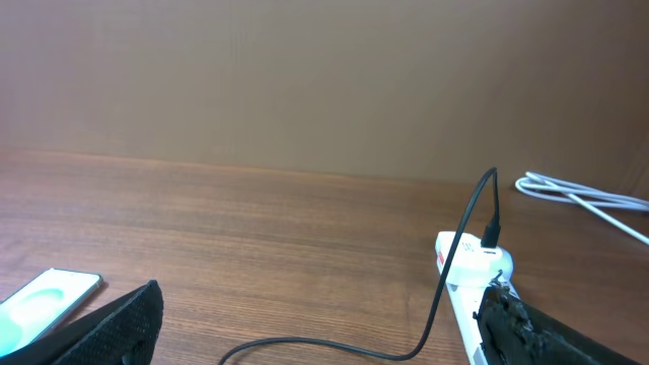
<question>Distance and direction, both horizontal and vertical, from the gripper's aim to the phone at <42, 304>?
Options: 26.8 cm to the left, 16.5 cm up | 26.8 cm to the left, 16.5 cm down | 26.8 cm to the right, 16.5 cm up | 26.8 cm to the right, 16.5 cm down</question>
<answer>26.8 cm to the left, 16.5 cm down</answer>
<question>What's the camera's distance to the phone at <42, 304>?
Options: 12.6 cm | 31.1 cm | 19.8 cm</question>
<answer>31.1 cm</answer>
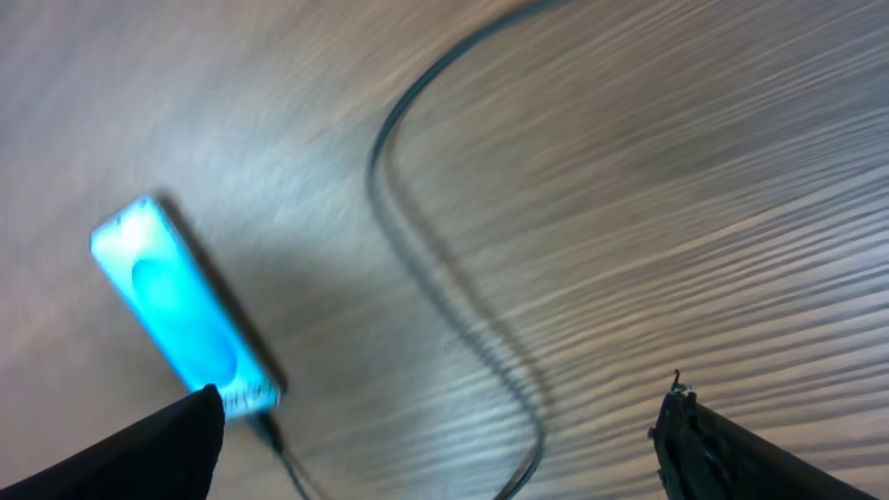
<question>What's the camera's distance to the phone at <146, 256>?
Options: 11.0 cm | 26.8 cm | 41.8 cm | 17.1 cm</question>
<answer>26.8 cm</answer>
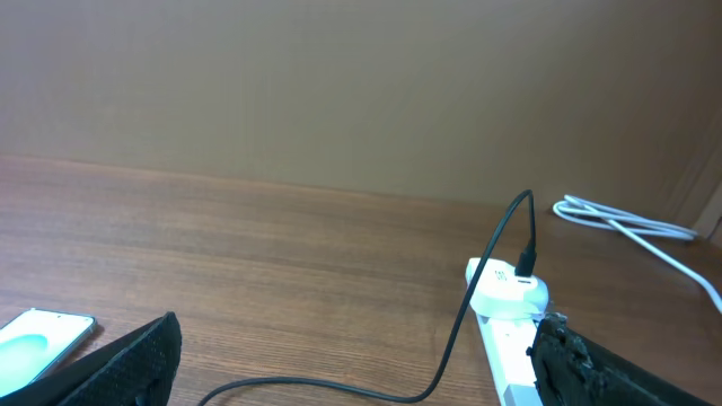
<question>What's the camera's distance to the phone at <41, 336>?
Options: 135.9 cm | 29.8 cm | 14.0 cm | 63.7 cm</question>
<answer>29.8 cm</answer>
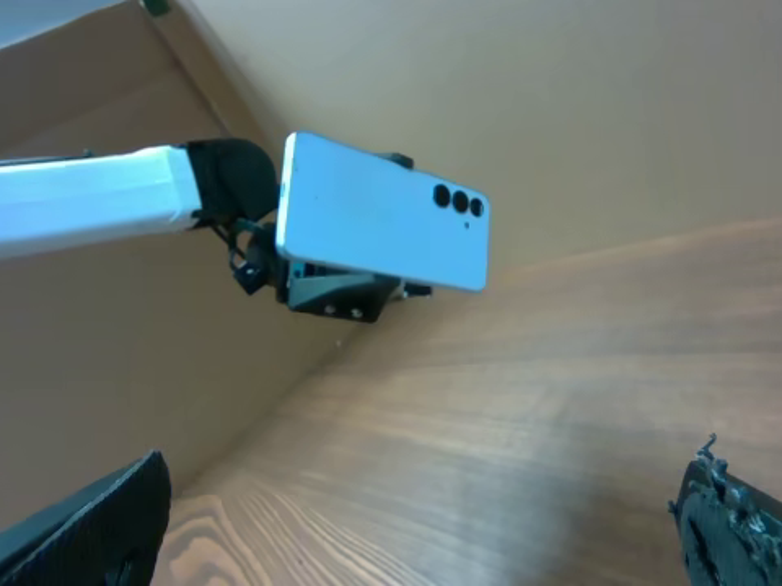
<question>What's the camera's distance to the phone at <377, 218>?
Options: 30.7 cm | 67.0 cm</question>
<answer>30.7 cm</answer>
